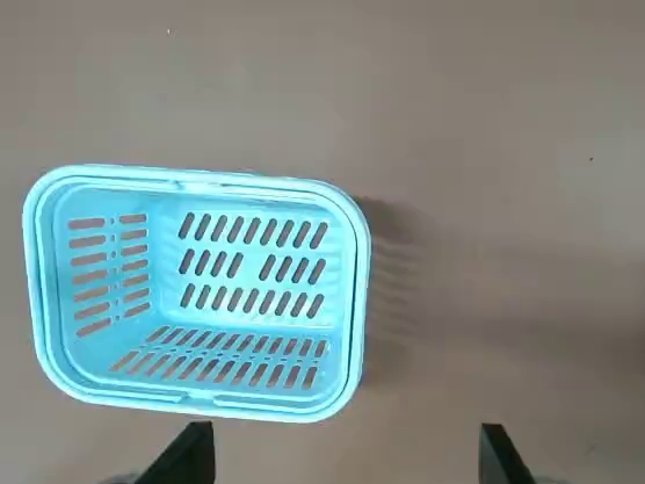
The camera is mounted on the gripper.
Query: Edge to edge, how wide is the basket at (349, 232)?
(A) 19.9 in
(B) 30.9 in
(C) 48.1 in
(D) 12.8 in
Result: (D) 12.8 in
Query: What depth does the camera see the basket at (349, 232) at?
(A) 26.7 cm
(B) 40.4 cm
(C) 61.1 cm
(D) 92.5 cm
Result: (B) 40.4 cm
